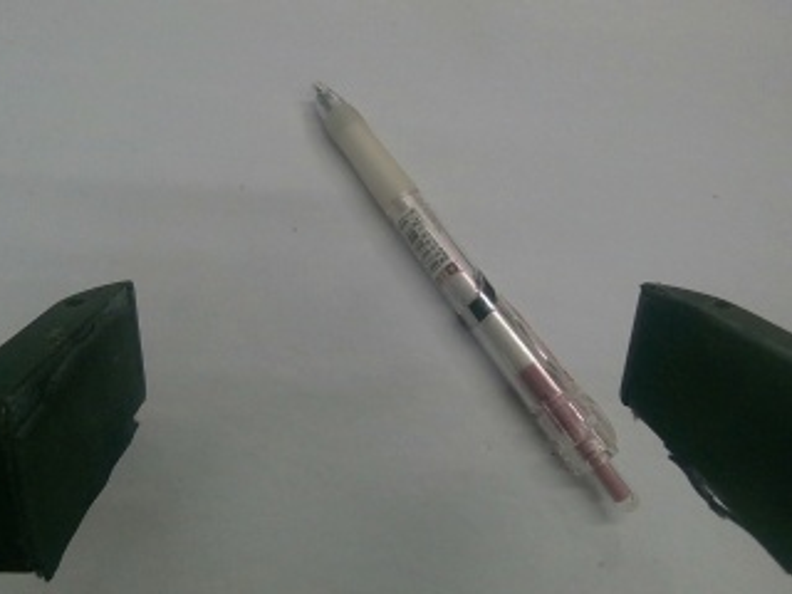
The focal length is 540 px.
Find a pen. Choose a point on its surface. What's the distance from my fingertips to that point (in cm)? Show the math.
Where the fingertips would meet: at (374, 306), depth ≈ 11.2 cm
Pen: at (572, 421), depth ≈ 13.0 cm
Ahead = object depth - fingertip depth = 13.0 - 11.2 = 1.8 cm
Right of the fingertips ≈ 5.0 cm
Down from the fingertips ≈ 2.8 cm
Distance = √(ahead² + right² + down²) = √(1.8² + 5.0² + 2.8²) = 6.0 cm
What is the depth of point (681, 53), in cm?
26.2
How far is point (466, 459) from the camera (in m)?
0.13
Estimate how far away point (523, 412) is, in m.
0.14
